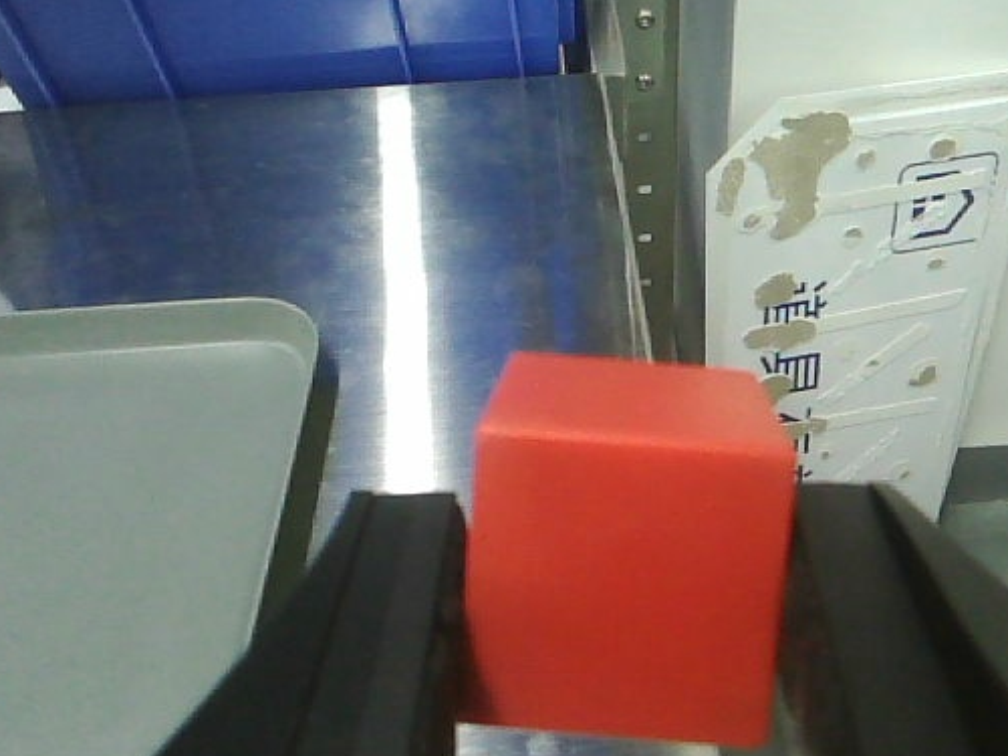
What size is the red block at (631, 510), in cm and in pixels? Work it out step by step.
True span ~ 4.0 cm
Edges: (613, 735), (644, 363)
Span in pixels = sqrt((644 - 613)**2 + (735 - 363)**2) = 373 px
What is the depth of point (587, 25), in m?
0.623
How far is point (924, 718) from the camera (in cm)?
7.8
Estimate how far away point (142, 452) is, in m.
0.357
